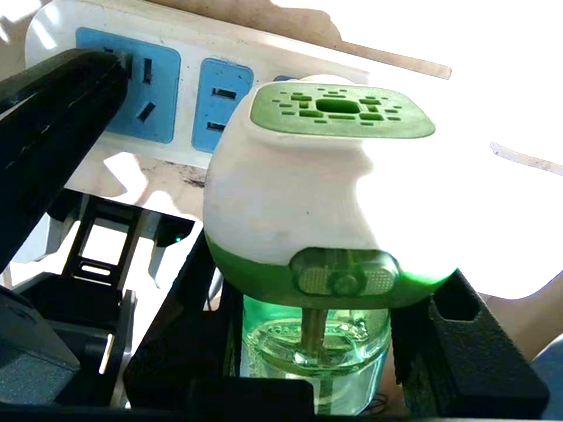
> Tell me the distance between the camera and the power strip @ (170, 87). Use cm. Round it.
17 cm.
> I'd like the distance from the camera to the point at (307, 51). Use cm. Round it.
16 cm.
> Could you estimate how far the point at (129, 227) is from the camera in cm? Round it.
81 cm.
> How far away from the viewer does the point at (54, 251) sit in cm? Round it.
94 cm.
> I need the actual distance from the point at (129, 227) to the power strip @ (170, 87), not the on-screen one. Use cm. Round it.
71 cm.
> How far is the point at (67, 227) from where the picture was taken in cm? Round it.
92 cm.
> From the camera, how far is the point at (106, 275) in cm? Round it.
76 cm.
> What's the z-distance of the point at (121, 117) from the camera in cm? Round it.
17 cm.
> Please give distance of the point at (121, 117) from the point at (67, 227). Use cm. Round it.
87 cm.
